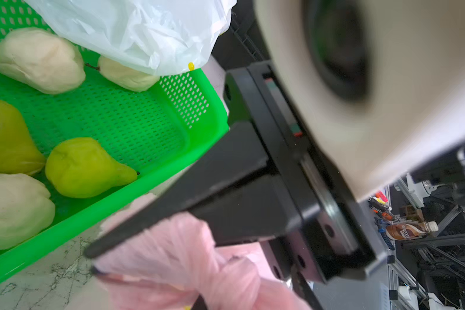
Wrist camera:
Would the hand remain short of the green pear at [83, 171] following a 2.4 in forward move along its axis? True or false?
True.
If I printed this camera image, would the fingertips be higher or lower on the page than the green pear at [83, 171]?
Lower.
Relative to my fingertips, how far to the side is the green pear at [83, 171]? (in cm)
Left by 19.6 cm.
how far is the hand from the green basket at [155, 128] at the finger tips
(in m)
~0.344 m.
